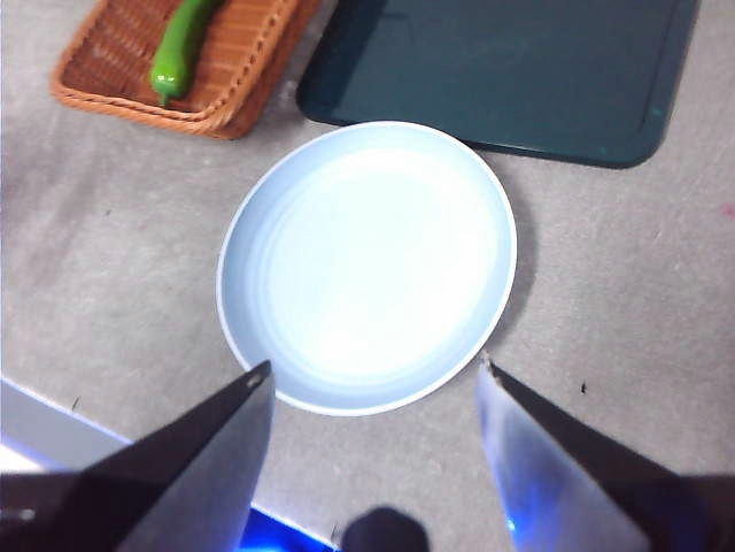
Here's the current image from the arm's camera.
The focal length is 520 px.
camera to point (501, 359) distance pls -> 30.6 cm
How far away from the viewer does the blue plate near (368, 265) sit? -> 35.1 cm
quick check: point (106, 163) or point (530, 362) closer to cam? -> Point (530, 362)
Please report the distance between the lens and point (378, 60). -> 40.8 cm
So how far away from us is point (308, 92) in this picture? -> 41.5 cm
